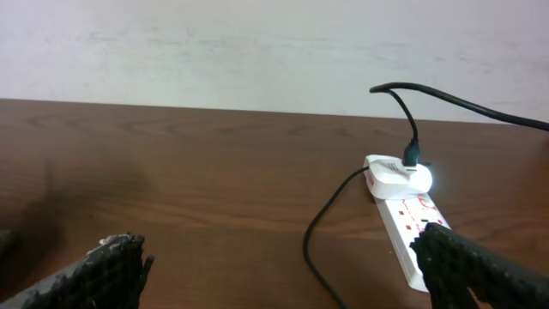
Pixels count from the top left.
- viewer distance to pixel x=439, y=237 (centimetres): 8.0
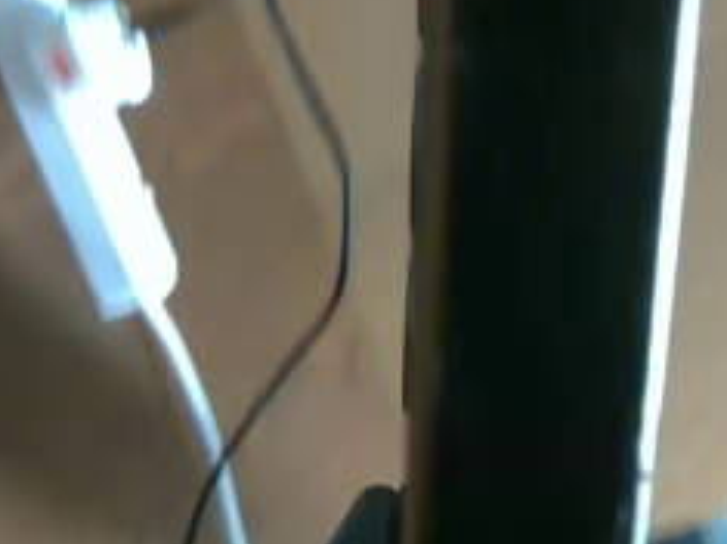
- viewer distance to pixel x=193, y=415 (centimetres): 60.6
